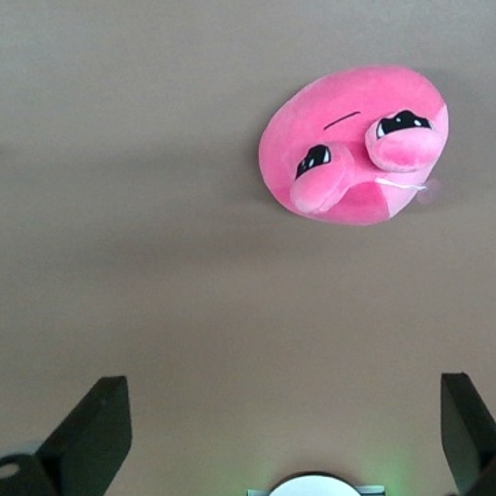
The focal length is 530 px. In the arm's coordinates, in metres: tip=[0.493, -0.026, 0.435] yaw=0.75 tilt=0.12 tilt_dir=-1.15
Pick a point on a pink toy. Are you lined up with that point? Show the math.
Pink toy: pixel (352, 147)
Going straight down, the gripper lands at: (316, 189)
Gap right in the picture ~ 0.029 m
Gap up in the picture ~ 0.029 m
Picture right, in the arm's axes = (cos(yaw), sin(yaw)) = (cos(0.75), sin(0.75)) = (0.732, 0.682)
Picture up, in the arm's axes = (-sin(yaw), cos(yaw)) = (-0.682, 0.732)
Move = gap right * picture right + gap up * picture up = 0.029 * (0.732, 0.682) + 0.029 * (-0.682, 0.732) = (0.001, 0.041) m
Target = tip + move = (0.493, -0.026) + (0.001, 0.041) = (0.494, 0.015) m
Distance to move = sqrt(0.001**2 + 0.041**2) = 0.041 m
Lined up (within 0.02 m)? 0.041 >= 0.02, so no
